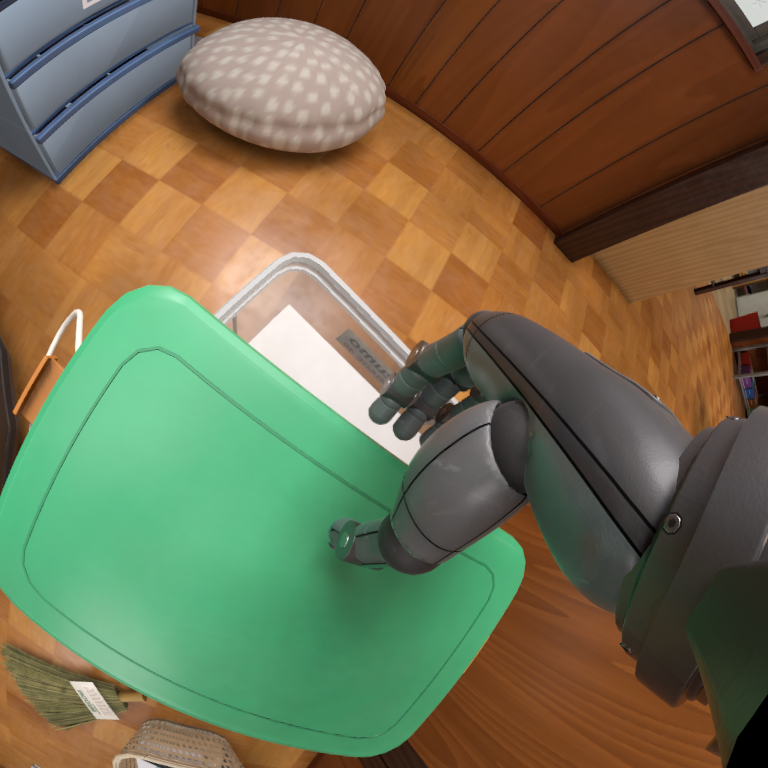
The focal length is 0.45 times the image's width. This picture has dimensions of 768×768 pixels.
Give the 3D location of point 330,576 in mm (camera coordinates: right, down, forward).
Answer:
(-34, 122, 194)

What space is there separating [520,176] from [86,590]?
1.319 metres

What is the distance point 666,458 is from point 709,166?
3.618 ft

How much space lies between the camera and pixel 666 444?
0.170ft

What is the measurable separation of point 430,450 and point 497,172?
47.26 inches

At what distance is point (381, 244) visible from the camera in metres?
0.791

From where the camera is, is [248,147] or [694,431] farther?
[694,431]

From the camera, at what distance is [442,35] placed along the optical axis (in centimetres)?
59.1

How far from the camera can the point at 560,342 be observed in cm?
9.5

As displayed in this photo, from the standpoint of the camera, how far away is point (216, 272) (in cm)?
63.4

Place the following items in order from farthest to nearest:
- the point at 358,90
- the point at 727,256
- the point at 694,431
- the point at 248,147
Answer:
the point at 694,431 > the point at 727,256 > the point at 248,147 > the point at 358,90

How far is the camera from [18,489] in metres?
0.118

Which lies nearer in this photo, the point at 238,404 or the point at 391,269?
the point at 238,404

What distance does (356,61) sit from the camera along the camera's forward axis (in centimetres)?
53.8

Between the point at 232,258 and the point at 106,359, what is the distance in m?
0.578

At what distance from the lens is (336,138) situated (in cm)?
63.9

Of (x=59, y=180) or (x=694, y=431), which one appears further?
(x=694, y=431)

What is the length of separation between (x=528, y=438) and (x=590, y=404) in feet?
0.061

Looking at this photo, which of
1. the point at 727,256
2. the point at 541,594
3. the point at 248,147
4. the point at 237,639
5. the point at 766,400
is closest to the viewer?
the point at 237,639

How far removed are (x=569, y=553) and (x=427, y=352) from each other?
0.129 metres

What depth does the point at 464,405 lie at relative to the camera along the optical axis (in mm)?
212

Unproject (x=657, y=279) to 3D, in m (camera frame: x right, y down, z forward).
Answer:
(1.130, -0.432, 1.070)

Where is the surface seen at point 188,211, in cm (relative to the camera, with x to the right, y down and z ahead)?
(-43.1, -38.1, 61.2)
